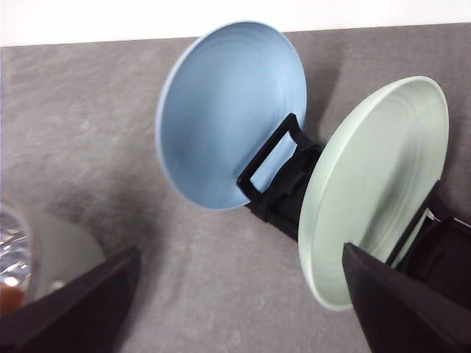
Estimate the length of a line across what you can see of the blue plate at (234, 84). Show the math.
Physical size: about 19.3 cm
Edges: (173, 185), (282, 34)
Apparent size = sqrt((282 - 173)^2 + (185 - 34)^2) = 186 px
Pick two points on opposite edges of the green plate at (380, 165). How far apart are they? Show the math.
Physical size: about 18.1 cm
Edges: (306, 277), (435, 82)
Apparent size = sqrt((435 - 306)^2 + (277 - 82)^2) = 234 px
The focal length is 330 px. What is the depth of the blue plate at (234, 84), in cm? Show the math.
Depth = focal length * physical size / apparent size = 330 * 19.3 / 186 = 34.2 cm
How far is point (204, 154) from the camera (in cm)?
36.3
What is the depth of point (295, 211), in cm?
40.3
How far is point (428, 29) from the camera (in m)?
0.48
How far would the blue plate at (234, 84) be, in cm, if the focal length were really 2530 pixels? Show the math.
Depth = focal length * physical size / apparent size = 2530 * 19.3 / 186 = 262.5 cm
